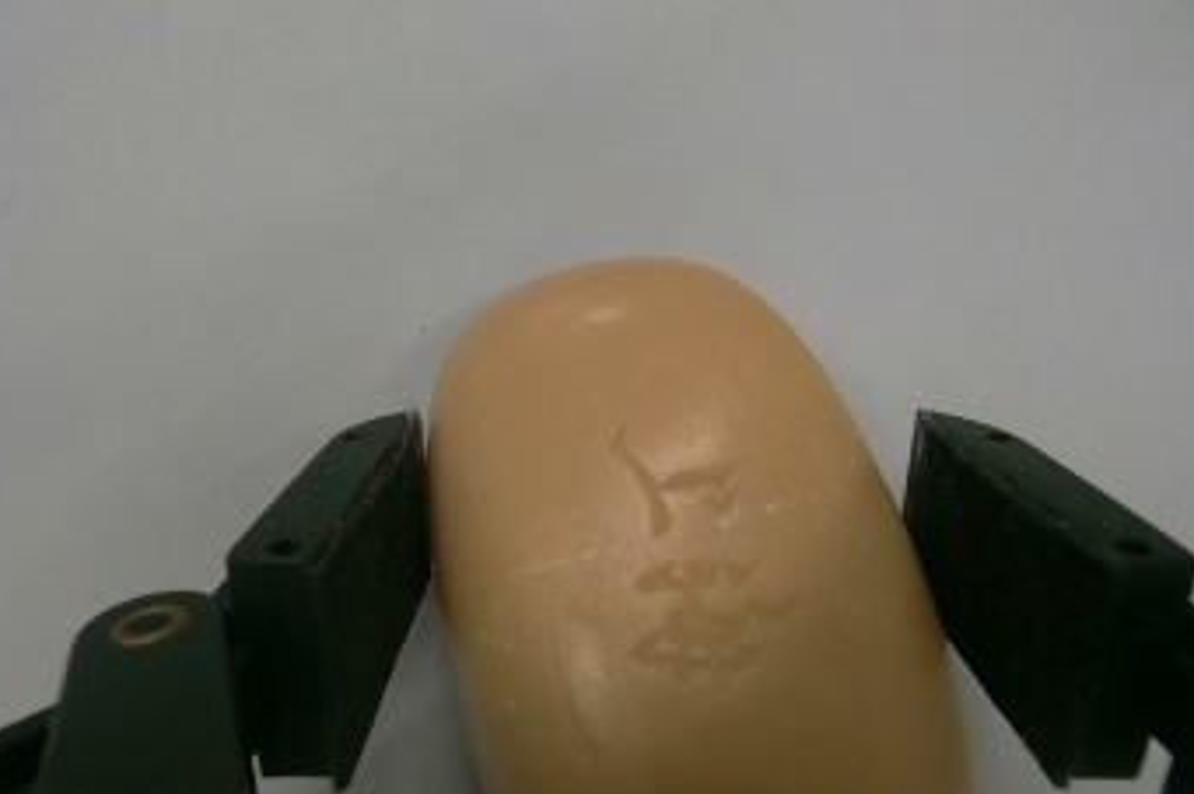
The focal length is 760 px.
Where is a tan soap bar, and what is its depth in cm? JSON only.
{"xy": [702, 641], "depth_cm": 7.3}
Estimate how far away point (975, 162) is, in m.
0.139
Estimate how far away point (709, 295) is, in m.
0.095
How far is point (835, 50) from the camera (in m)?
0.150
